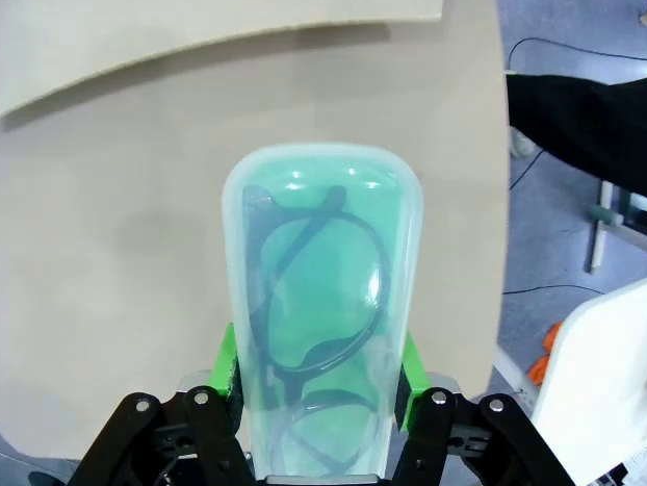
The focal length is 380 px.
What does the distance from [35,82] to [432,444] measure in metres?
0.27

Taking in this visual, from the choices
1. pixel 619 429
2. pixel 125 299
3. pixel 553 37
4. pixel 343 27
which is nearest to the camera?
pixel 343 27

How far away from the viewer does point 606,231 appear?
131.1cm

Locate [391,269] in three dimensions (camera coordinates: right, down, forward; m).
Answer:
(0.022, 0.008, 0.119)

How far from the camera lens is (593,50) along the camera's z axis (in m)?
1.09

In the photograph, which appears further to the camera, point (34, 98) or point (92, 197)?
point (92, 197)

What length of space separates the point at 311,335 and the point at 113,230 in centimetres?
20.6

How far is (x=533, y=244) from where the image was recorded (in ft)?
4.33

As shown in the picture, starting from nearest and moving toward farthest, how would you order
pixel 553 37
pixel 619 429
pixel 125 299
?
pixel 125 299
pixel 619 429
pixel 553 37

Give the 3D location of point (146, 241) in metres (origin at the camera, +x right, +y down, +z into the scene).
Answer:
(-0.132, -0.001, 0.261)

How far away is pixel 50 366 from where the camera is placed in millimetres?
284

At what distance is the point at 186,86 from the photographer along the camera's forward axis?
0.23 meters

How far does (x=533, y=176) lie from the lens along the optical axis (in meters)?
1.23

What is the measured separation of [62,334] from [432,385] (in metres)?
0.32

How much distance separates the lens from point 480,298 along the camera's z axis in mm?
321

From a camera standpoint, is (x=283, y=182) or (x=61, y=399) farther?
(x=61, y=399)

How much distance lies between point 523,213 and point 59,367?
1422mm

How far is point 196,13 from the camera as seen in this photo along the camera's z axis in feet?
0.56

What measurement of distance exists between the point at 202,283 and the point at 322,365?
0.594 ft

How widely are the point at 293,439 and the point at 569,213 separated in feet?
5.13

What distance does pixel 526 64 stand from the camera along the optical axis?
1076mm

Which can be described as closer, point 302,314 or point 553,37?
point 302,314

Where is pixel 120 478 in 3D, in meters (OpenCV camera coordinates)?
(-0.052, 0.059, 0.073)
